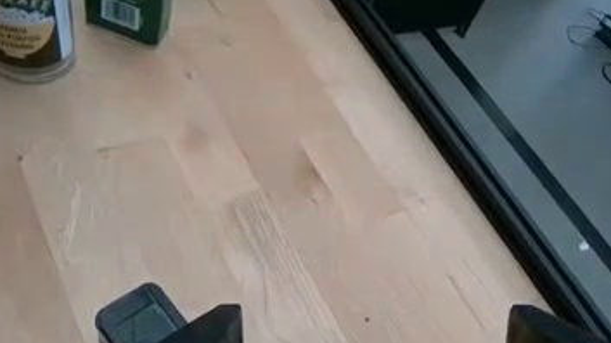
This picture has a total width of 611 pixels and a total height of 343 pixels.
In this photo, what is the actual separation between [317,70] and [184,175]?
0.162 metres

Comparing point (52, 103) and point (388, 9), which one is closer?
point (52, 103)

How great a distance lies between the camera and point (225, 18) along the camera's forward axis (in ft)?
1.611

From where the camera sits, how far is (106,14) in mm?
436

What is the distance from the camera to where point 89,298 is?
0.315 meters

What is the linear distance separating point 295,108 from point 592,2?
2.552 meters

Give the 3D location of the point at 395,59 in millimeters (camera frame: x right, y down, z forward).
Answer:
(78, -95, 491)

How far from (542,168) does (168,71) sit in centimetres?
158.9

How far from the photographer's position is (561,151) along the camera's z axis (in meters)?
1.849

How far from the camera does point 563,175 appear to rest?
70.05 inches

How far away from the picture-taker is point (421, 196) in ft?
1.397

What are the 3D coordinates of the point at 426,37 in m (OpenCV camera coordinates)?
(0.435, -0.475, 2.041)

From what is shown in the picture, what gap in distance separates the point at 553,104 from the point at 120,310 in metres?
2.027

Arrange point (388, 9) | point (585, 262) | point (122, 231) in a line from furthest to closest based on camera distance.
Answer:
point (388, 9) > point (585, 262) > point (122, 231)

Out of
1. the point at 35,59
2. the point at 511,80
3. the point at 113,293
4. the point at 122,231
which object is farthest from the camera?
the point at 511,80

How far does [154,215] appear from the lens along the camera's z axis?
359mm

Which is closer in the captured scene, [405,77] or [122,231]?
[122,231]

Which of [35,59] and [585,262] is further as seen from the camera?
[585,262]

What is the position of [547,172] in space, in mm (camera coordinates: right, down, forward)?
(777, 4, 1771)

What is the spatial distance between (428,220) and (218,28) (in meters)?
0.235

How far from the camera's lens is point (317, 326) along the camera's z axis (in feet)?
1.114

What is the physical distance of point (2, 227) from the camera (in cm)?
32.8

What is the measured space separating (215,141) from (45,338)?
174 millimetres
